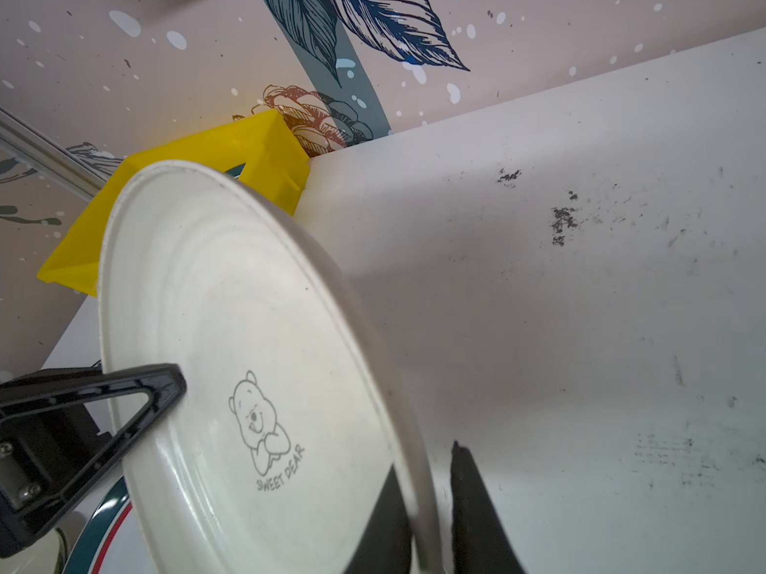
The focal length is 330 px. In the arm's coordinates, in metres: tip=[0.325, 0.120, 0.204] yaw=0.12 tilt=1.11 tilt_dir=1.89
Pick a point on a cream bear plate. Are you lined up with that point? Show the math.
Cream bear plate: at (256, 474)
Going straight down, the gripper lands at: (521, 496)
Offset right in the picture ≈ -0.091 m
Offset up in the picture ≈ 0.003 m
Picture right, in the arm's axes = (cos(yaw), sin(yaw)) = (cos(0.12), sin(0.12)) = (0.993, 0.120)
Picture up, in the arm's axes = (-sin(yaw), cos(yaw)) = (-0.120, 0.993)
Move = offset right × picture right + offset up × picture up = -0.091 × (0.993, 0.120) + 0.003 × (-0.120, 0.993) = (-0.091, -0.008) m
Goal = tip + move = (0.325, 0.120) + (-0.091, -0.008) = (0.234, 0.112) m
Distance to move = √((-0.091)² + (-0.008)²) = 0.091 m
Lined up (within 0.02 m)? 0.091 ≥ 0.02, so no
